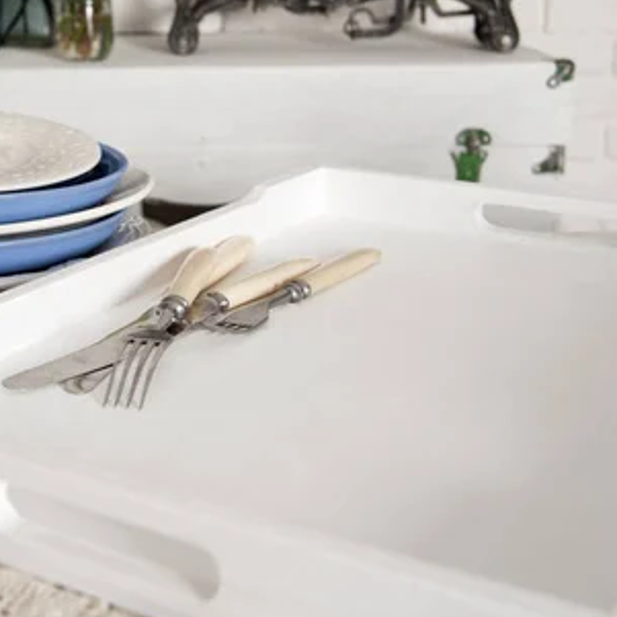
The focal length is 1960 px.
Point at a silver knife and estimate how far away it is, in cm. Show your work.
Pixel: (206, 312)
Opposite edges: (64, 388), (312, 259)
Apparent size = sqrt((312 - 64)^2 + (388 - 259)^2) = 280 px
Physical size ≈ 18.8 cm
Distance from the camera = focal length * physical size / apparent size = 1960 * 18.8 / 280 = 131.6 cm
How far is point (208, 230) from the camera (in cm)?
147.5
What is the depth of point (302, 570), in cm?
95.7
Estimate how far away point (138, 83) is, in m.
2.611
